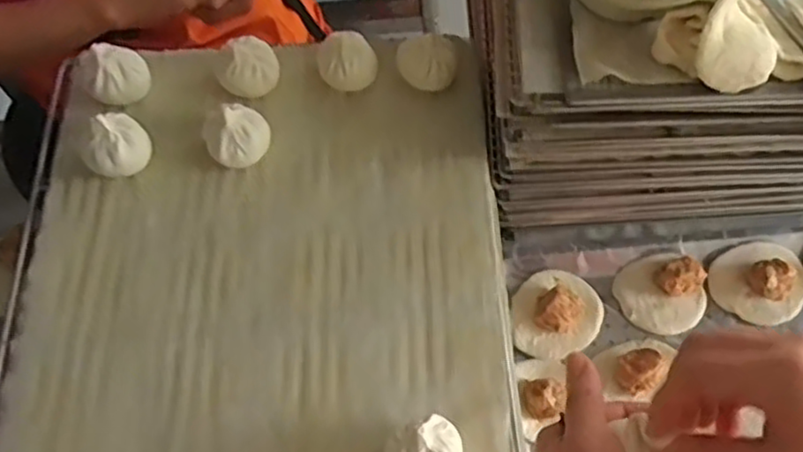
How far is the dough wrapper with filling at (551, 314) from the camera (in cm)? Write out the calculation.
Opposite edges: (510, 313), (604, 313)
True size ~ 9.2 cm
Size in pixels = 604 - 510 = 94 px
Focal length ~ 700 px
Depth = focal length * true size / size in pixels = 700 * 9.2 / 94 = 68.5 cm
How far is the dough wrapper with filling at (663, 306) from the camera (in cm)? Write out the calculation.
Opposite edges: (612, 294), (707, 294)
True size ~ 9.5 cm
Size in pixels = 707 - 612 = 95 px
Depth = focal length * true size / size in pixels = 700 * 9.5 / 95 = 70.0 cm
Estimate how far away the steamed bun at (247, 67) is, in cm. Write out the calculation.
Opposite edges: (215, 67), (280, 67)
True size ~ 6.0 cm
Size in pixels = 280 - 215 = 65 px
Depth = focal length * true size / size in pixels = 700 * 6.0 / 65 = 64.6 cm
